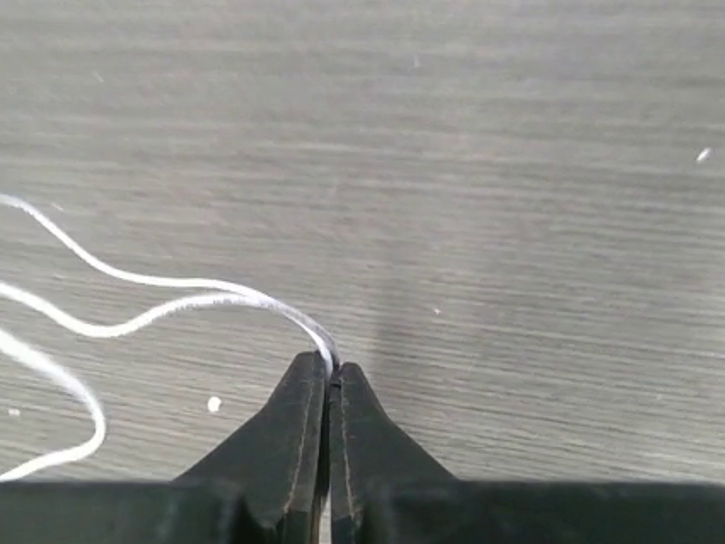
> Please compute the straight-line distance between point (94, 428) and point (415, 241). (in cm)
Approximately 13.1 centimetres.
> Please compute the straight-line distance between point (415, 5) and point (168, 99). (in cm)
Approximately 9.2 centimetres.
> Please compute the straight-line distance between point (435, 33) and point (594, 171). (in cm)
Approximately 6.8 centimetres.
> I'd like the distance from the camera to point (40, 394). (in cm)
Approximately 23.8 centimetres.
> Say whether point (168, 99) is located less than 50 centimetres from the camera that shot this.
Yes.
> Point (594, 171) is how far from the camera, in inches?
Approximately 8.1 inches.
